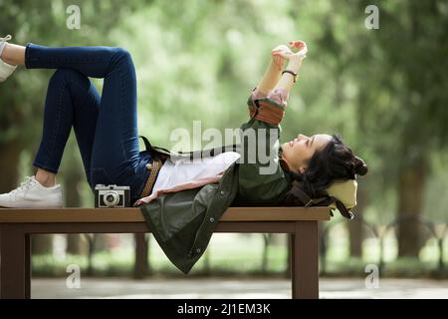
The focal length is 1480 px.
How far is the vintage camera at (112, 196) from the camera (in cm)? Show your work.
Endpoints: (94, 196), (130, 196)
Actual span: about 21.6 cm
Span in the image = 130 - 94 = 36 px
Distance = focal length * actual span / span in the image = 1480 * 21.6 / 36 = 888.0 cm
